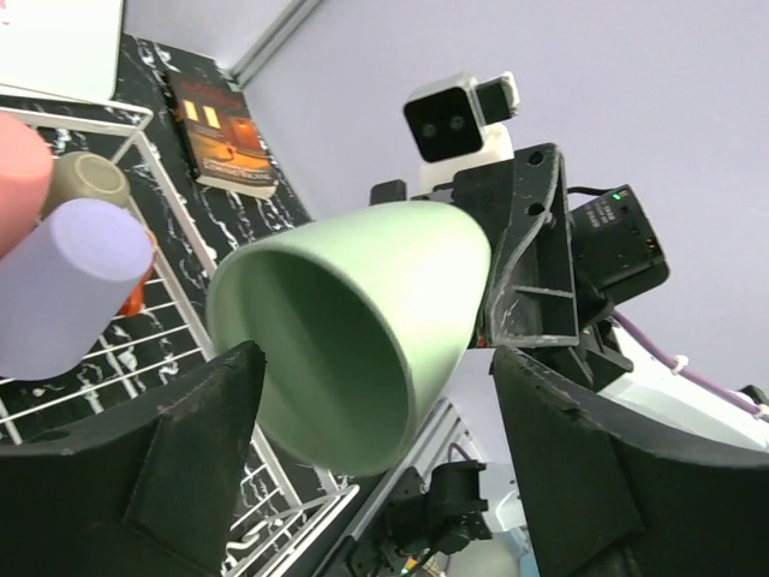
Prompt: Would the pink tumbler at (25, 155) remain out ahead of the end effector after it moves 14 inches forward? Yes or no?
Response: no

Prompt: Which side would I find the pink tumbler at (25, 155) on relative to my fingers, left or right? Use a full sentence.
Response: In the photo, the pink tumbler at (25, 155) is found to the left of the gripper.

